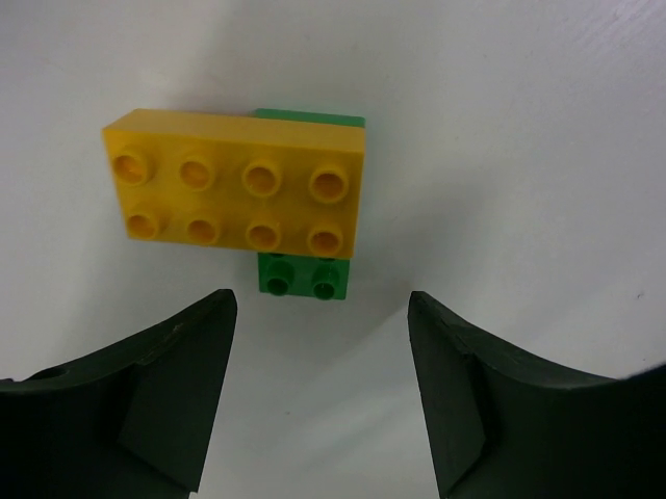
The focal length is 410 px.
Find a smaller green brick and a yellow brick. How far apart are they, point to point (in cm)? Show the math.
Smaller green brick: at (285, 274), depth ≈ 13.8 cm
Yellow brick: at (244, 182), depth ≈ 9.8 cm
Difference in the image plane ≈ 2.5 cm
Depth difference = 13.8 − 9.8 = 4.0 cm
Total distance = √(difference in the image plane² + depth difference²) = √(2.5² + 4.0²) = 4.7 cm
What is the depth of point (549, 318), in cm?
15.8
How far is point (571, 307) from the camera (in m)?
0.154
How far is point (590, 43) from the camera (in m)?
0.104
